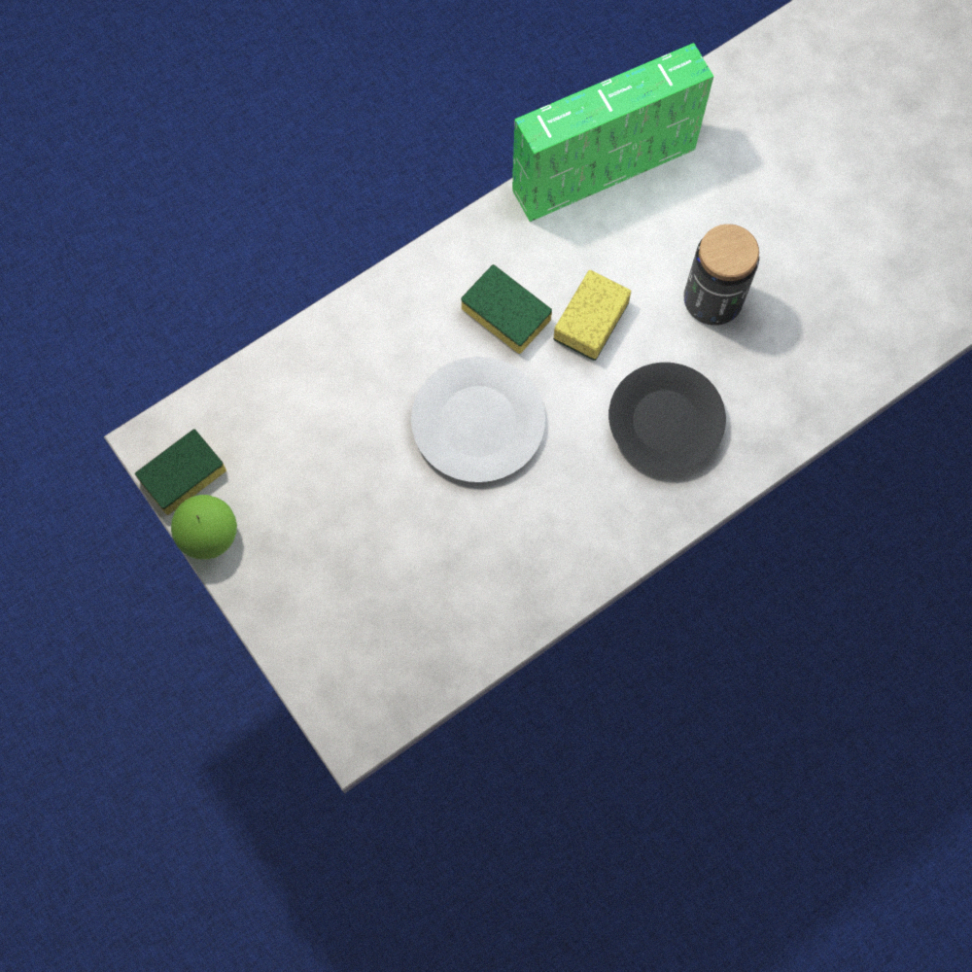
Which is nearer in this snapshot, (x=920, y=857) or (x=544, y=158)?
(x=544, y=158)

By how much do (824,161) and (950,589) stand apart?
1.033 metres

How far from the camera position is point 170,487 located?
6.329 feet

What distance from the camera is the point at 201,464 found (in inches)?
76.34

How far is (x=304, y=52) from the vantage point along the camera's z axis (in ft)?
10.421

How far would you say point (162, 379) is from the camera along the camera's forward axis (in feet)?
9.652

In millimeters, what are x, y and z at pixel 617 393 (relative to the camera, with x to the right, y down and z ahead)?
(175, -124, 1986)

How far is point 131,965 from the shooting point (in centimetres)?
259.9

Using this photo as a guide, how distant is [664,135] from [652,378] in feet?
1.106

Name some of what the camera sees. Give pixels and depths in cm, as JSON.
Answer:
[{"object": "box", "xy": [609, 132], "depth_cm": 195.6}, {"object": "plate", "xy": [478, 419], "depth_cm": 199.0}]

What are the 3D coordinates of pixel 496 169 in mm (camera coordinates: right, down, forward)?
(21, -656, 3090)

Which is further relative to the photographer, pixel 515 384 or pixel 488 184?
pixel 488 184

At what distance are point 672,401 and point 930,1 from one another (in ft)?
2.478

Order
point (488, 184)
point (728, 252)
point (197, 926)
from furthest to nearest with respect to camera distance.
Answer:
point (488, 184) → point (197, 926) → point (728, 252)

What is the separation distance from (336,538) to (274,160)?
4.568ft

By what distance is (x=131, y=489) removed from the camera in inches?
113.02

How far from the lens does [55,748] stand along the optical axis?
8.909 ft

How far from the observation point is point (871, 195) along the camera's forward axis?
210.1cm
